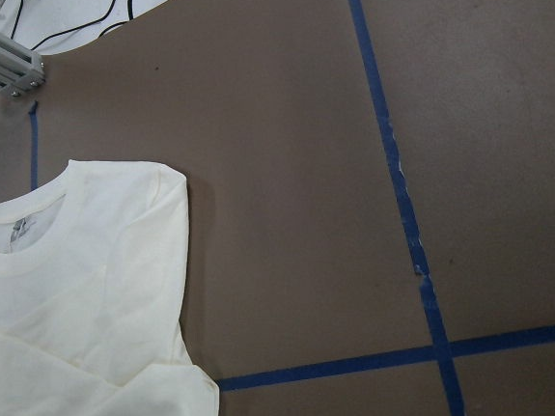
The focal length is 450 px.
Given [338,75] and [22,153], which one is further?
[22,153]

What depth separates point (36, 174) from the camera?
0.526m

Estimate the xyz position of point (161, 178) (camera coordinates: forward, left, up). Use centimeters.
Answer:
(44.2, 11.4, 3.0)

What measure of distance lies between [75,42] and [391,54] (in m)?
0.565

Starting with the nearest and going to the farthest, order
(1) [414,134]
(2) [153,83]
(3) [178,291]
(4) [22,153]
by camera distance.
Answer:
(1) [414,134]
(3) [178,291]
(2) [153,83]
(4) [22,153]

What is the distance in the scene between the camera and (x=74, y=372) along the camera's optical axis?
1.409 ft

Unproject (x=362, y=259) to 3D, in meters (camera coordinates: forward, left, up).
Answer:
(0.337, -0.064, -0.039)

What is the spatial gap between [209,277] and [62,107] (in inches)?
11.73

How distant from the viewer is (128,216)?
44.9cm

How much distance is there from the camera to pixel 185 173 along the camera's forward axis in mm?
431

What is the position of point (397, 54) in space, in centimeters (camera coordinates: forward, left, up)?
(36.2, -9.8, 12.5)

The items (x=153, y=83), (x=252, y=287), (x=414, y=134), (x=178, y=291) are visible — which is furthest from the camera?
(x=153, y=83)

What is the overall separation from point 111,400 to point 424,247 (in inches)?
11.88

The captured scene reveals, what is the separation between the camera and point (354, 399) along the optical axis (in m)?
0.317

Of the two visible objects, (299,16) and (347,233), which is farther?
(299,16)

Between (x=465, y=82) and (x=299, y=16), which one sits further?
(x=299, y=16)

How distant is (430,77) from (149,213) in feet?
0.901

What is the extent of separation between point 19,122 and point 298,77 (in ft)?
1.231

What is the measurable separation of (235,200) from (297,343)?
0.442 feet

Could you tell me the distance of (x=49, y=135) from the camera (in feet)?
1.739

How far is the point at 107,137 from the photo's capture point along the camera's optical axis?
48.7 centimetres

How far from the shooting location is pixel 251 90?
41.9cm

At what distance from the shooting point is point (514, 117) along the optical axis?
312mm
